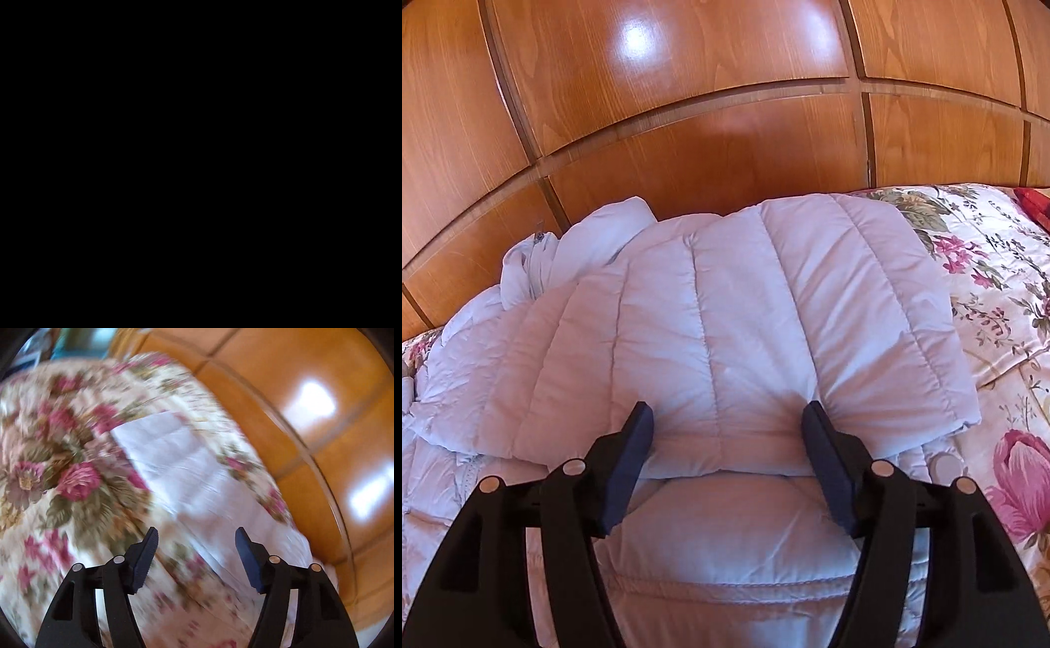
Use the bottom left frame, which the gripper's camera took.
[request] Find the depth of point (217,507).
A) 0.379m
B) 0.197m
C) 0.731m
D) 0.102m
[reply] B) 0.197m
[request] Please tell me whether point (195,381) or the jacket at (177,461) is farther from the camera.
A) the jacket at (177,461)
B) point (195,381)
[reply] B) point (195,381)
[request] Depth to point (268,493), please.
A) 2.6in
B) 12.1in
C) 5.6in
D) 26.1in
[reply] B) 12.1in
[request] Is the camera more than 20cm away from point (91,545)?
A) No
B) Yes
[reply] A) No
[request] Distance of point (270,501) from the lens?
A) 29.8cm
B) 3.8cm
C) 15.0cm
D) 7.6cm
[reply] A) 29.8cm
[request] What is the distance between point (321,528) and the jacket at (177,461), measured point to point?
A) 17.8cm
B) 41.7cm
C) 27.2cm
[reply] B) 41.7cm
